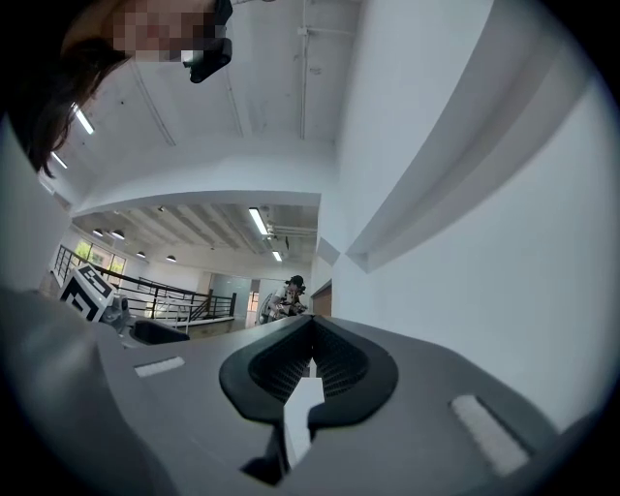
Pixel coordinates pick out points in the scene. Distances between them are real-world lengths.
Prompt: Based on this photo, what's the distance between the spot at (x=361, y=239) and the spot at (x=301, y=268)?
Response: 4.84 meters

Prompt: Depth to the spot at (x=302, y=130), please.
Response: 1.53 meters

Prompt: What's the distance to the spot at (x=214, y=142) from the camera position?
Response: 1.54 meters

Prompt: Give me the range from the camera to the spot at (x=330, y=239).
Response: 1.04 meters

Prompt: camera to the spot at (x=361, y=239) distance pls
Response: 0.79 meters

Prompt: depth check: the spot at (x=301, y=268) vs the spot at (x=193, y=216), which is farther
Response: the spot at (x=301, y=268)

